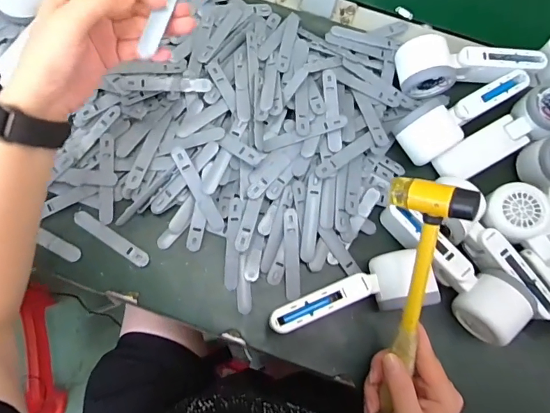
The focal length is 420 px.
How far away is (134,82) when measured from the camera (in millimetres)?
441

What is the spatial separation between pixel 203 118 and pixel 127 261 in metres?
0.172

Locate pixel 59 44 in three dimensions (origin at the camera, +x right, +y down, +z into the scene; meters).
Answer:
(-0.147, -0.111, 0.279)

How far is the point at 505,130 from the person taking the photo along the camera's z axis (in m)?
0.493

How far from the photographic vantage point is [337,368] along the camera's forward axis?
0.428 metres

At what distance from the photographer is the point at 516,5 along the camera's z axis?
114.4cm

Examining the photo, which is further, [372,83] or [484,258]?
[372,83]

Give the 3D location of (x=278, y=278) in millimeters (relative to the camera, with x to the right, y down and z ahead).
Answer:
(3, 75, 442)

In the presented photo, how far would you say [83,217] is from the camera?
44.4cm

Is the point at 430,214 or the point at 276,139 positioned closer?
the point at 430,214

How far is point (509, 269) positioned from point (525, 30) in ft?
3.215

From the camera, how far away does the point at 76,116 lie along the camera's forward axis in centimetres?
44.8

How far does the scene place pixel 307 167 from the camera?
0.460m

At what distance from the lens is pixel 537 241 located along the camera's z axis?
44.3 centimetres

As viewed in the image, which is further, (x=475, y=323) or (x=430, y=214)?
(x=475, y=323)

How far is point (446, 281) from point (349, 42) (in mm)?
299

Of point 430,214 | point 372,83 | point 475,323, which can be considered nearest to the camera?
point 430,214

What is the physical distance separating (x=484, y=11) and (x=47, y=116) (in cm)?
134.2

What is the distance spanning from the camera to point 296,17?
53.0 centimetres

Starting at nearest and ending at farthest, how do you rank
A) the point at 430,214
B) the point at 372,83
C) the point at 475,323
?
1. the point at 430,214
2. the point at 475,323
3. the point at 372,83

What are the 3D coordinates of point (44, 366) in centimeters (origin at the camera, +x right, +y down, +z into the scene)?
(-54.8, 38.1, 97.3)

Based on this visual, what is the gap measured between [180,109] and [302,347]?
28.3 centimetres

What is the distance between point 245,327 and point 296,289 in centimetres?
6.5
